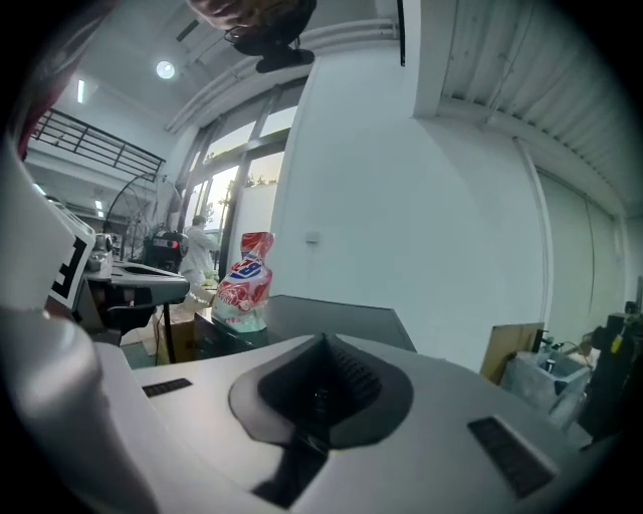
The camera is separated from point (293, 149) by 1.34 m.
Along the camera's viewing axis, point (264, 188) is 1.91 m out.
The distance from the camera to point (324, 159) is 1.23 m.
